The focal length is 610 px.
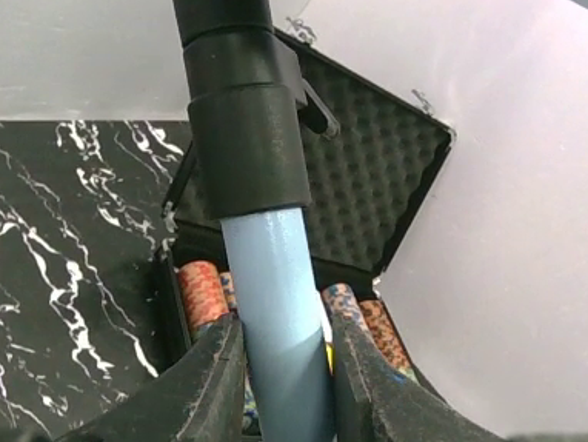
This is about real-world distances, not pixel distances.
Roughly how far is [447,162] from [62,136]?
17.03 inches

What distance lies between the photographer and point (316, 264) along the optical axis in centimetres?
69.0

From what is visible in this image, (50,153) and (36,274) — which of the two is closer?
(36,274)

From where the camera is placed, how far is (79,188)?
594 mm

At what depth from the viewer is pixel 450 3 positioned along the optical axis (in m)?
0.701

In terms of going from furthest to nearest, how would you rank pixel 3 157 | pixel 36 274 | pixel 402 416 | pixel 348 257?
pixel 348 257, pixel 3 157, pixel 36 274, pixel 402 416

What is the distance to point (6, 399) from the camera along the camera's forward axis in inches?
15.66

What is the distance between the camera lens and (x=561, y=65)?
642 mm

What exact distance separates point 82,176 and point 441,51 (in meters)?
0.425

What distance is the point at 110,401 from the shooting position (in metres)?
0.447

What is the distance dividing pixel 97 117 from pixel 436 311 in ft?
1.528

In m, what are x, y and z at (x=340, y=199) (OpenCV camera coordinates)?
(0.053, -0.023, 0.679)

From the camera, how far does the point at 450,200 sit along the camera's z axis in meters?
0.723

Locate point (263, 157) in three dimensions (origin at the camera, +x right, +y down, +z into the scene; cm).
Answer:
(-0.6, -1.3, 13.1)

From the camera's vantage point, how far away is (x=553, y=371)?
67.7cm

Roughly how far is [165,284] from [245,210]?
42.8 centimetres

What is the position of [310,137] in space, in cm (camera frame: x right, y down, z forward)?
(1.7, -8.4, 62.2)

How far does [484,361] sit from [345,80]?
1.224 feet

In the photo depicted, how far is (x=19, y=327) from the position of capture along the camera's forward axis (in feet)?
1.452

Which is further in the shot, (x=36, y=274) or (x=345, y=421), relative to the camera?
(x=36, y=274)

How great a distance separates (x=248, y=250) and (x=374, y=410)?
57 millimetres

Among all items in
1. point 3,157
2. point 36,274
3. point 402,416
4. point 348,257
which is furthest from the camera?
point 348,257

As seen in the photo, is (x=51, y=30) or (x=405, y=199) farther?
(x=405, y=199)
